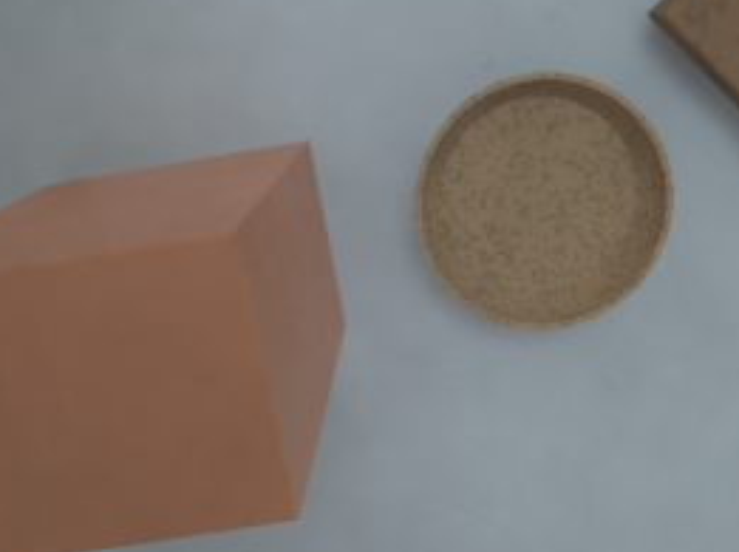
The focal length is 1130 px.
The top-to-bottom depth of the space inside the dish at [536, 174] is 0.014 m.
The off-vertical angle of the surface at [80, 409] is 90 deg.
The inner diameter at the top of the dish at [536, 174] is 0.065 m.
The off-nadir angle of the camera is 14 deg.
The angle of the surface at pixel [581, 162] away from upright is 90 deg.
